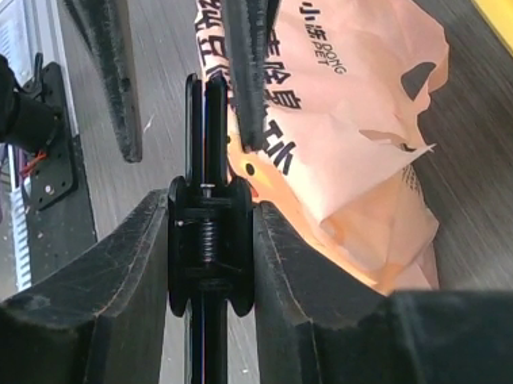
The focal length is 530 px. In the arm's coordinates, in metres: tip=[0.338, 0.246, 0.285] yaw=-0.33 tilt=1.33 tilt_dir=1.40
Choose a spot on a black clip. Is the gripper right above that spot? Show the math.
Black clip: at (211, 275)
Spot straight below the gripper: (211, 206)
Gap right in the picture ≈ -0.001 m
Gap up in the picture ≈ -0.019 m
Picture right, in the arm's axes = (cos(yaw), sin(yaw)) = (cos(-0.33), sin(-0.33)) = (0.946, -0.324)
Picture up, in the arm's axes = (-sin(yaw), cos(yaw)) = (0.324, 0.946)
Move = gap right × picture right + gap up × picture up = -0.001 × (0.946, -0.324) + (-0.019) × (0.324, 0.946) = (-0.007, -0.018) m
New position = tip + move = (0.338, 0.246) + (-0.007, -0.018) = (0.331, 0.228) m
Distance to move = √((-0.007)² + (-0.018)²) = 0.019 m
Lined up (within 0.02 m)? 0.019 < 0.02, so yes
